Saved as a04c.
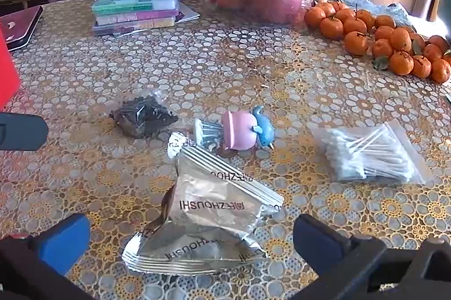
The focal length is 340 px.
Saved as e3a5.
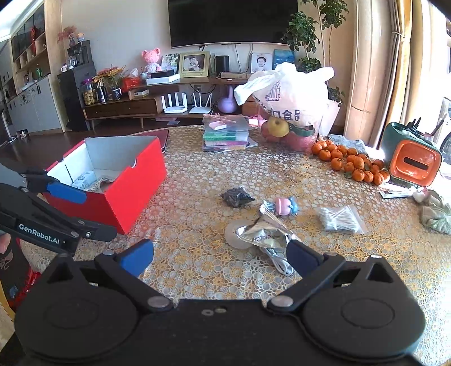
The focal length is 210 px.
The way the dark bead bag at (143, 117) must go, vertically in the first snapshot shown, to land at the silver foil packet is down.
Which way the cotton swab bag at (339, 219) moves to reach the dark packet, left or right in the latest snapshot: left.
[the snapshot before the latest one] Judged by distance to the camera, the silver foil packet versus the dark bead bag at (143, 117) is closer.
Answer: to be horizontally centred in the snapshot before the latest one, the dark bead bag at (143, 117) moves right.
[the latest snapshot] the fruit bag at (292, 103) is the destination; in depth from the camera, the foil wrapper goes farther
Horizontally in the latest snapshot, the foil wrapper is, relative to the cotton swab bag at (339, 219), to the left.
